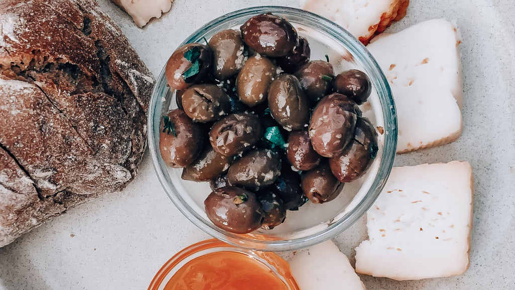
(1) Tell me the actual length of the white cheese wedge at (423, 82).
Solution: 5.9 cm
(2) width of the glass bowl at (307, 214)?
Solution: 10.4 cm
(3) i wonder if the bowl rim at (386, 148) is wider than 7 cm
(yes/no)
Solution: Yes
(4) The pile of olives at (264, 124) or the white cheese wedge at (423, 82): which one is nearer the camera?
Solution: The pile of olives
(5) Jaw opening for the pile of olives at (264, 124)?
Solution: 8.4 cm
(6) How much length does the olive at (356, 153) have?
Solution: 2.4 cm
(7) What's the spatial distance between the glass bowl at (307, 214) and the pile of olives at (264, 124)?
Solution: 5.0 cm
